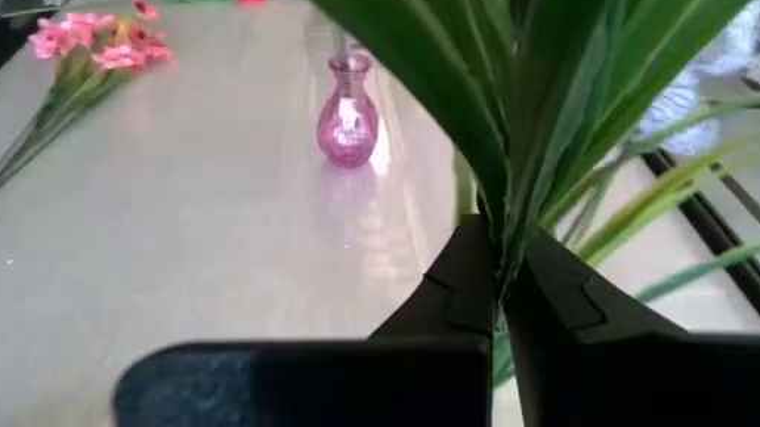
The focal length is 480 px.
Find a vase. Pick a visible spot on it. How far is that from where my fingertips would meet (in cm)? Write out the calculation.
Where the fingertips would meet: at (483, 238), depth ≈ 10.9 cm
Vase: at (348, 121), depth ≈ 44.1 cm
Ahead = object depth − fingertip depth = 44.1 − 10.9 = 33.2 cm
Right of the fingertips ≈ -9.3 cm
Down from the fingertips ≈ -5.1 cm
Total distance = √(ahead² + right² + down²) = √(33.2² + (-9.3)² + (-5.1)²) = 34.9 cm
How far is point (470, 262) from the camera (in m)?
0.079
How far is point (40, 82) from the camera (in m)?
0.505
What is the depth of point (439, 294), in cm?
6.8
